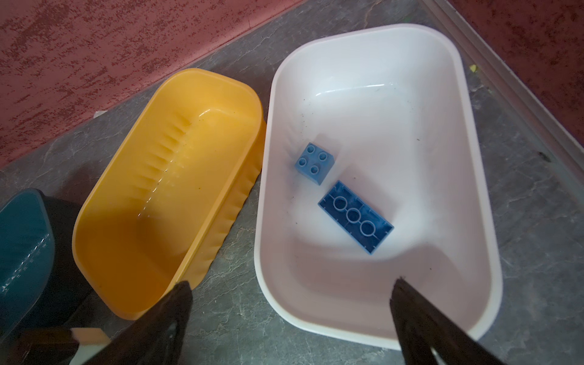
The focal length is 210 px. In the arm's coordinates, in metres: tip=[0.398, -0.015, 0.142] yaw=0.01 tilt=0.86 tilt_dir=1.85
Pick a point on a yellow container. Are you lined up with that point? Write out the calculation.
Yellow container: at (161, 208)
Going straight down, the gripper lands at: (323, 274)
Gap right in the picture: about -0.217 m
Gap up in the picture: about 0.075 m
Picture right, in the arm's axes = (cos(yaw), sin(yaw)) = (cos(0.01), sin(0.01)) = (1.000, 0.010)
Picture up, in the arm's axes = (-sin(yaw), cos(yaw)) = (-0.010, 1.000)
Move = gap right * picture right + gap up * picture up = -0.217 * (1.000, 0.010) + 0.075 * (-0.010, 1.000) = (-0.218, 0.073) m
New position = tip + move = (0.398, -0.015) + (-0.218, 0.073) = (0.180, 0.058) m
Distance to move = sqrt((-0.218)^2 + 0.073^2) = 0.230 m
Lined up (within 0.02 m)? 0.230 >= 0.02, so no
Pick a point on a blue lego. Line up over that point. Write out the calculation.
Blue lego: at (356, 217)
Going straight down, the gripper lands at: (323, 274)
Gap right in the picture: about 0.036 m
Gap up in the picture: about 0.048 m
Picture right, in the arm's axes = (cos(yaw), sin(yaw)) = (cos(0.01), sin(0.01)) = (1.000, 0.010)
Picture up, in the arm's axes = (-sin(yaw), cos(yaw)) = (-0.010, 1.000)
Move = gap right * picture right + gap up * picture up = 0.036 * (1.000, 0.010) + 0.048 * (-0.010, 1.000) = (0.036, 0.048) m
New position = tip + move = (0.398, -0.015) + (0.036, 0.048) = (0.434, 0.033) m
Distance to move = sqrt(0.036^2 + 0.048^2) = 0.060 m
Lined up to begin with (within 0.02 m)? 0.060 >= 0.02, so no
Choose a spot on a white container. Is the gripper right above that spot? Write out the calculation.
White container: at (370, 92)
Going straight down, the gripper lands at: (323, 274)
Gap right in the picture: about 0.069 m
Gap up in the picture: about 0.187 m
Picture right, in the arm's axes = (cos(yaw), sin(yaw)) = (cos(0.01), sin(0.01)) = (1.000, 0.010)
Picture up, in the arm's axes = (-sin(yaw), cos(yaw)) = (-0.010, 1.000)
Move = gap right * picture right + gap up * picture up = 0.069 * (1.000, 0.010) + 0.187 * (-0.010, 1.000) = (0.067, 0.188) m
New position = tip + move = (0.398, -0.015) + (0.067, 0.188) = (0.465, 0.173) m
Distance to move = sqrt(0.067^2 + 0.188^2) = 0.200 m
Lined up (within 0.02 m)? 0.200 >= 0.02, so no
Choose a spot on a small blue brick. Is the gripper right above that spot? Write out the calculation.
Small blue brick: at (315, 162)
Going straight down, the gripper lands at: (323, 274)
Gap right in the picture: about 0.001 m
Gap up in the picture: about 0.104 m
Picture right, in the arm's axes = (cos(yaw), sin(yaw)) = (cos(0.01), sin(0.01)) = (1.000, 0.010)
Picture up, in the arm's axes = (-sin(yaw), cos(yaw)) = (-0.010, 1.000)
Move = gap right * picture right + gap up * picture up = 0.001 * (1.000, 0.010) + 0.104 * (-0.010, 1.000) = (0.000, 0.104) m
New position = tip + move = (0.398, -0.015) + (0.000, 0.104) = (0.398, 0.089) m
Distance to move = sqrt(0.000^2 + 0.104^2) = 0.104 m
Lined up (within 0.02 m)? 0.104 >= 0.02, so no
